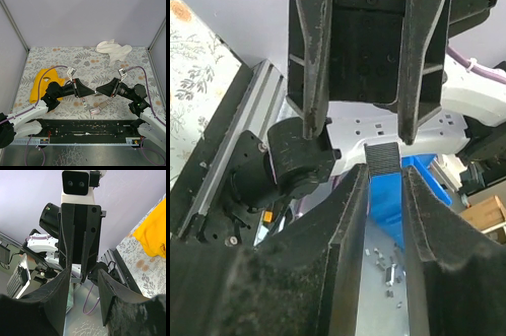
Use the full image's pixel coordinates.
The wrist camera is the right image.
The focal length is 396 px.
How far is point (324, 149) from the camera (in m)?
0.467
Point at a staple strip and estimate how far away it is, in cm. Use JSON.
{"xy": [384, 157], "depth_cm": 15.3}
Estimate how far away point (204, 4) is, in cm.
68.8
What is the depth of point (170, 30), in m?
0.562
